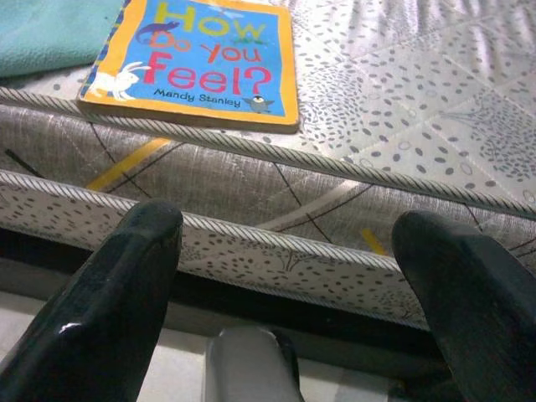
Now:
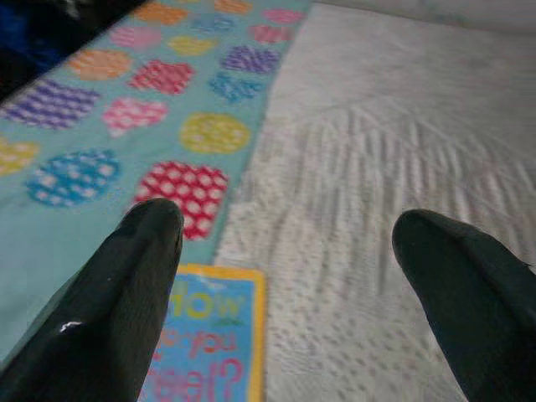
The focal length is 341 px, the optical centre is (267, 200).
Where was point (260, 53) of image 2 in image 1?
out of view
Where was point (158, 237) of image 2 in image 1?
on the gripper
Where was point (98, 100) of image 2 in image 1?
out of view
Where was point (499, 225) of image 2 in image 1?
out of view
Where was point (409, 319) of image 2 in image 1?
[455, 53]
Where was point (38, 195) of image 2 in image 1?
out of view
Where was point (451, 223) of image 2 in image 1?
on the gripper
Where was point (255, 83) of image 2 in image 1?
out of view
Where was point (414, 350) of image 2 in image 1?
[464, 73]
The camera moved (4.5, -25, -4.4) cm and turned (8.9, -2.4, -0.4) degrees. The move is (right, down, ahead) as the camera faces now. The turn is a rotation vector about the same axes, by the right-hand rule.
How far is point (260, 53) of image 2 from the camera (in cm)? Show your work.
Same point in image 1: out of view, so can't triangulate
Depth: about 89.5 cm
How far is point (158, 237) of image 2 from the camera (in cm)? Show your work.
Same point in image 1: it moves with the camera, so can't triangulate
Depth: about 8.1 cm
